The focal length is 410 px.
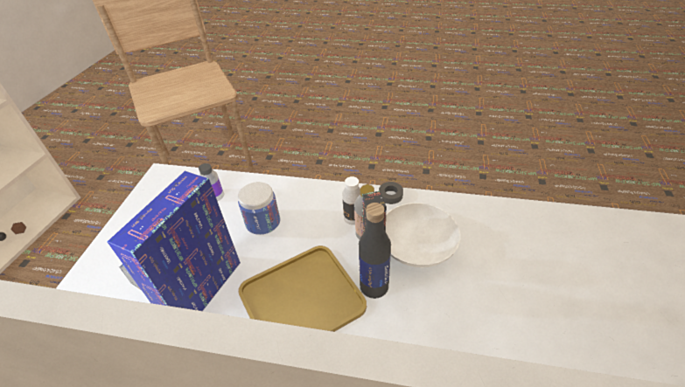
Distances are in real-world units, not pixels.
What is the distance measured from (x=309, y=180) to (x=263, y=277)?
1.025 feet

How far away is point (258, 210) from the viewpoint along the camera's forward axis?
90.7 centimetres

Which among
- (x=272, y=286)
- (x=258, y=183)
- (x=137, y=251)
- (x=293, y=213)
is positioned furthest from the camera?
(x=293, y=213)

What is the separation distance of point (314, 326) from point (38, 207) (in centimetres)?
196.2

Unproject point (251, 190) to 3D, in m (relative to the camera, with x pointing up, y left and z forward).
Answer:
(0.006, 0.203, 0.928)

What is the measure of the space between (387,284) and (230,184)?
1.688 feet

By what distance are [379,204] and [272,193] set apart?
314 millimetres

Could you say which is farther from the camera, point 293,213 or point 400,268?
point 293,213

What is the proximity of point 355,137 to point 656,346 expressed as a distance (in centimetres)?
183.7

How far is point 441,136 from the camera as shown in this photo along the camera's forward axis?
7.776ft

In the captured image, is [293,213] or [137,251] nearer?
[137,251]

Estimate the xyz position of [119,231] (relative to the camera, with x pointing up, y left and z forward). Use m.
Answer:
(-0.060, 0.349, 0.652)

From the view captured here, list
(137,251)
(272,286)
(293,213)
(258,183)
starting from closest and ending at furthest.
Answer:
(137,251), (272,286), (258,183), (293,213)

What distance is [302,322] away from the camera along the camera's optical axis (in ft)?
2.618

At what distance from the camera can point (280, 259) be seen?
35.89 inches

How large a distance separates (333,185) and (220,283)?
1.238ft

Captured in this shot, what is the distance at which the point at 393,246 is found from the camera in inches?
35.85

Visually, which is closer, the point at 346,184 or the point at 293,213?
the point at 346,184

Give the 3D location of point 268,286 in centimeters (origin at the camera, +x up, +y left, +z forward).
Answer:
(-19.4, 15.4, 86.0)

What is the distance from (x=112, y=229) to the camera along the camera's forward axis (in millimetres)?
1001

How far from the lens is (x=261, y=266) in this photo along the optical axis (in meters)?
0.901

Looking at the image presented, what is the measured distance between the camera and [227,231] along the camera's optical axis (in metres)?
0.830

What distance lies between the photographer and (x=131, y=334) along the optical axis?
0.684 ft
